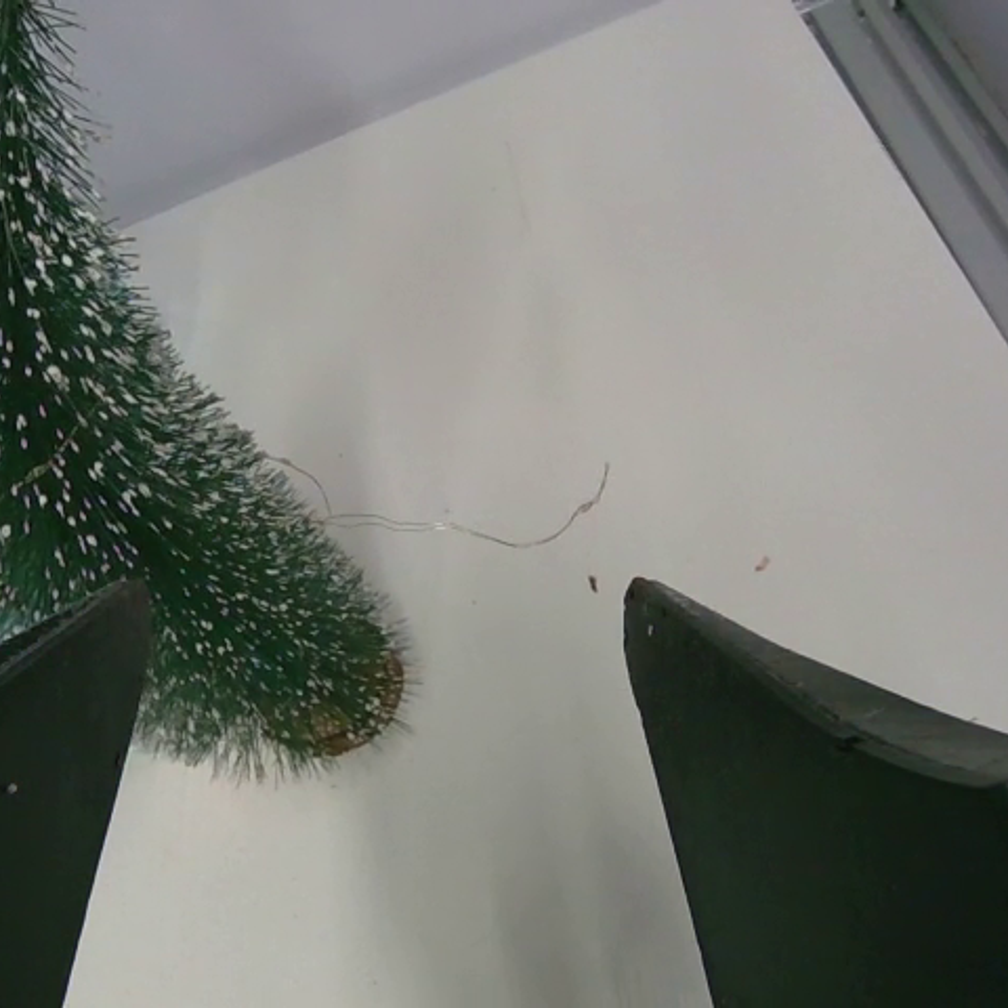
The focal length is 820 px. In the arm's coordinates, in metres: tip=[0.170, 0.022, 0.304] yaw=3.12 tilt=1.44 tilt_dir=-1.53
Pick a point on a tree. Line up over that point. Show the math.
Tree: pixel (40, 452)
Spot straight below the gripper: (639, 843)
Offset right in the picture ≈ -0.073 m
Offset up in the picture ≈ 0.039 m
Picture right, in the arm's axes = (cos(yaw), sin(yaw)) = (cos(3.12), sin(3.12)) = (-1.000, 0.022)
Picture up, in the arm's axes = (-sin(yaw), cos(yaw)) = (-0.022, -1.000)
Move = offset right × picture right + offset up × picture up = -0.073 × (-1.000, 0.022) + 0.039 × (-0.022, -1.000) = (0.072, -0.041) m
Target = tip + move = (0.170, 0.022) + (0.072, -0.041) = (0.242, -0.019) m
Distance to move = √(0.072² + (-0.041)²) = 0.083 m
Lined up to begin with (within 0.02 m)? 0.083 ≥ 0.02, so no
